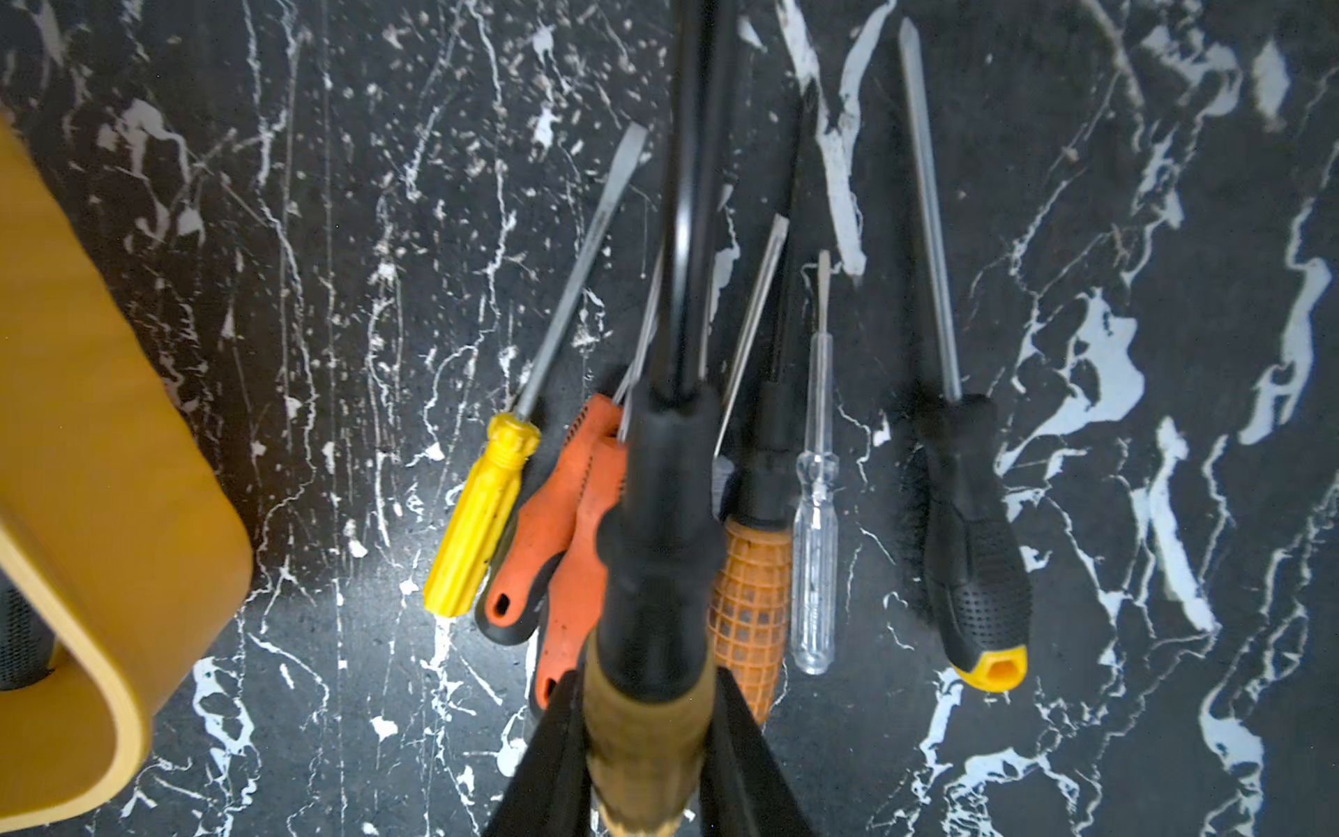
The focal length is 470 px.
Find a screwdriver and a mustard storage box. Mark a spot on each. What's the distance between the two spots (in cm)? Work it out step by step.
Screwdriver: pixel (490, 492), depth ≈ 15.1 cm
Mustard storage box: pixel (123, 536), depth ≈ 13.3 cm
Gap across the image ≈ 9.9 cm
Depth gap = 15.1 − 13.3 = 1.8 cm
Straight-line distance = √(gap across the image² + depth gap²) = √(9.9² + 1.8²) = 10.1 cm
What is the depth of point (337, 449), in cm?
17.1
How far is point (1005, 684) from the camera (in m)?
0.145
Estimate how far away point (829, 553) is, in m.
0.155
